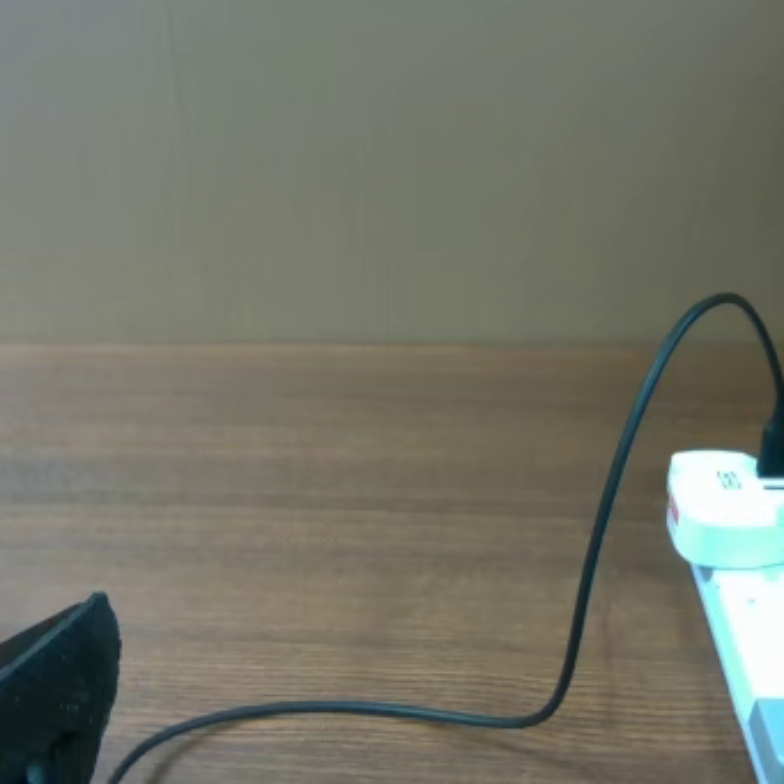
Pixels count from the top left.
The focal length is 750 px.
| axial distance tip to the white adapter near x=748, y=520 | 7.9 inches |
| lateral move to align with the white adapter near x=748, y=520 | 4.6 inches right |
